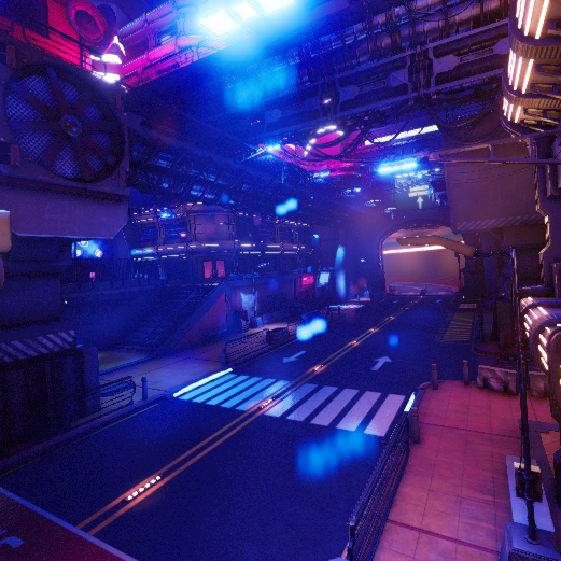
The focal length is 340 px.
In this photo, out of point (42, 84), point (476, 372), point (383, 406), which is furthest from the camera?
point (476, 372)

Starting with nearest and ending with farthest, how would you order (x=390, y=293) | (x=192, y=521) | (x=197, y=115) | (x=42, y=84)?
(x=192, y=521)
(x=42, y=84)
(x=197, y=115)
(x=390, y=293)

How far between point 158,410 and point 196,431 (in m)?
3.06

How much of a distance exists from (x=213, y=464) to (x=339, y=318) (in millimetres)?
26519

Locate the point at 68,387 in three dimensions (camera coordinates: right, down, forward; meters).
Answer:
(-8.42, 4.19, 14.52)

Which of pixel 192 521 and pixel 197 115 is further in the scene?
pixel 197 115

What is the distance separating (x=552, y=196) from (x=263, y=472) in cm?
1032

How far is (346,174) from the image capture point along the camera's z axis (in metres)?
45.8

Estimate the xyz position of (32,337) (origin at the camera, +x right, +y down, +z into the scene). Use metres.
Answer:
(-9.44, 2.12, 13.88)

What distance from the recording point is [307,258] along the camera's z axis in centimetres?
5768

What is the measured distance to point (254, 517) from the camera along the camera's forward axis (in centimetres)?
861

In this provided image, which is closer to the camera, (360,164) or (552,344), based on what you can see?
(552,344)

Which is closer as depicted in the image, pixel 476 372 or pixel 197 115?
pixel 476 372

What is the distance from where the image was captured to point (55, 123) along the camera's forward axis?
11.1 m

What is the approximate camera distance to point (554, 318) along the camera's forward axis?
4.66 meters

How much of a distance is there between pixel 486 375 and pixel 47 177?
58.9ft

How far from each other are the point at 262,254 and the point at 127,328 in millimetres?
19865

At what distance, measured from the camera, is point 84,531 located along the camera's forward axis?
342 inches

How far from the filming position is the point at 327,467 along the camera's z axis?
33.9 ft

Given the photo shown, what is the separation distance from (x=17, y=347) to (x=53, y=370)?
4.92 feet

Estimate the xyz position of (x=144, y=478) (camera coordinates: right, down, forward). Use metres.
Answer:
(-3.89, 5.70, 10.60)

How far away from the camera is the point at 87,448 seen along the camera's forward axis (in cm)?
1270

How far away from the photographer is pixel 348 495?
9.05m
